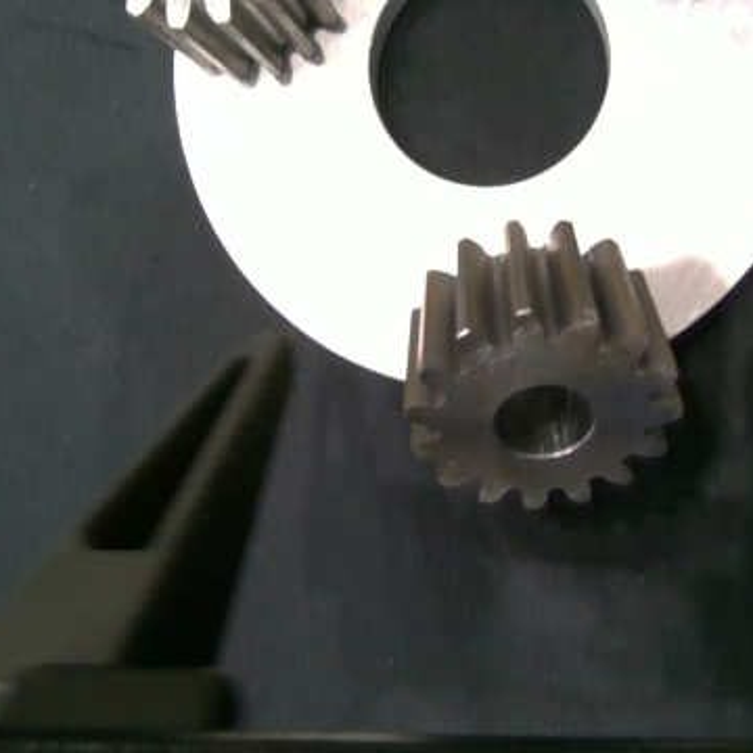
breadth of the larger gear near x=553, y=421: 4.1 cm
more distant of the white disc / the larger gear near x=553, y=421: the white disc
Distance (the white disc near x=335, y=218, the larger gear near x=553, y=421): 6.8 cm
